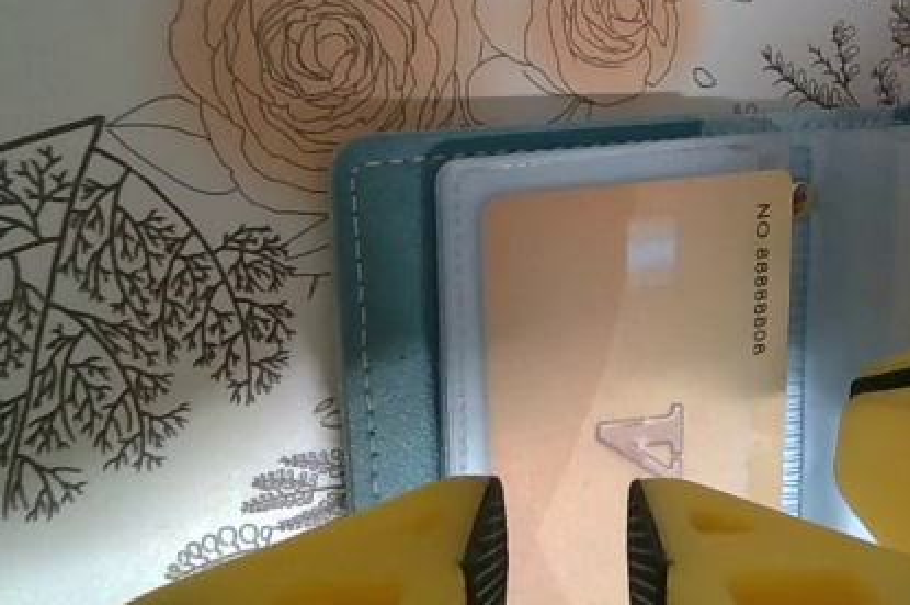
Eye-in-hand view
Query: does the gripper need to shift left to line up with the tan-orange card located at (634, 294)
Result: No
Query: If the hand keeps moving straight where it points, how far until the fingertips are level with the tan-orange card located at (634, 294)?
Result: 3.7 centimetres
